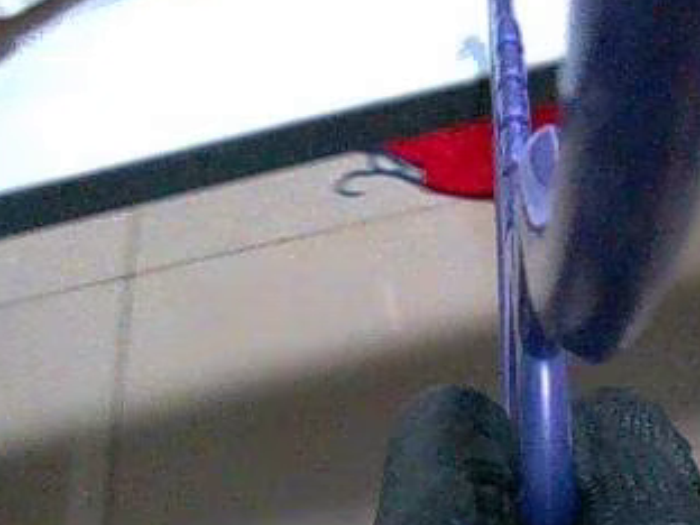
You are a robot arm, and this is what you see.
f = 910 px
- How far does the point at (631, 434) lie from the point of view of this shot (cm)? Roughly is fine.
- 8 cm
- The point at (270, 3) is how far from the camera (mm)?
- 325 mm
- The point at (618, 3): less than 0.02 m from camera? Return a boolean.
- False
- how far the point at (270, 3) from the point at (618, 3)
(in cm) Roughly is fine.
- 29 cm
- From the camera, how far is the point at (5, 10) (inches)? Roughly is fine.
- 13 in
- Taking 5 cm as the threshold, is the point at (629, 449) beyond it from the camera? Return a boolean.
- True
